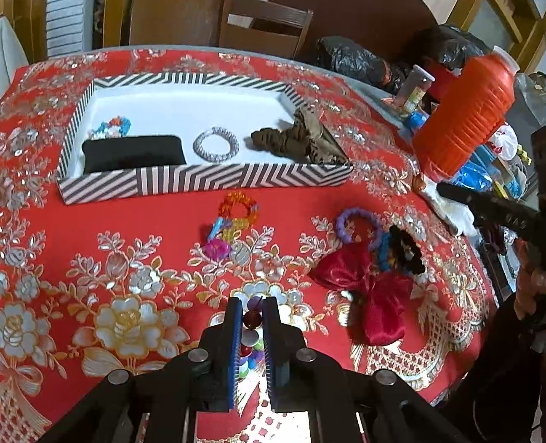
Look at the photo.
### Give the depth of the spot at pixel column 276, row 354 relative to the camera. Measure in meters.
0.073 meters

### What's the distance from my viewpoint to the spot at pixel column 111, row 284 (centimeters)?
17.2 centimeters

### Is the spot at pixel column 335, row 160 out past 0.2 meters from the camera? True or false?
true

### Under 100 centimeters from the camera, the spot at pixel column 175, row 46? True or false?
true

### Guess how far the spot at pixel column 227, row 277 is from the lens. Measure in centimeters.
21.2 centimeters

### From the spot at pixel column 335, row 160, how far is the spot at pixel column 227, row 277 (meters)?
0.189 meters

